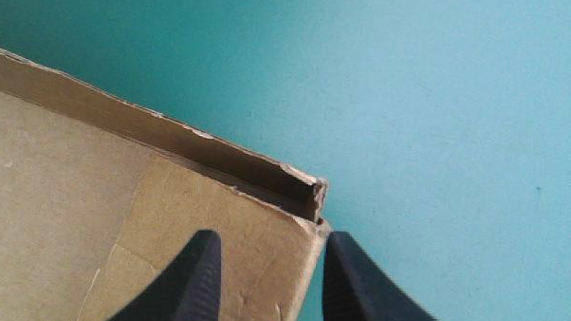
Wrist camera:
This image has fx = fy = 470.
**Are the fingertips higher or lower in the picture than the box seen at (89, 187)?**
In the picture, the fingertips appear lower than the box seen at (89, 187).

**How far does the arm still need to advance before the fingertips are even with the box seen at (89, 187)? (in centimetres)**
The box seen at (89, 187) is 15.0 cm ahead.

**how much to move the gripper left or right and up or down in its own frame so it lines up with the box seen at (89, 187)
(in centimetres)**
The gripper should go 10.8 cm left and 5.2 cm down.

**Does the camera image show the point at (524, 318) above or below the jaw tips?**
The point at (524, 318) appears below the jaw tips in the camera image.

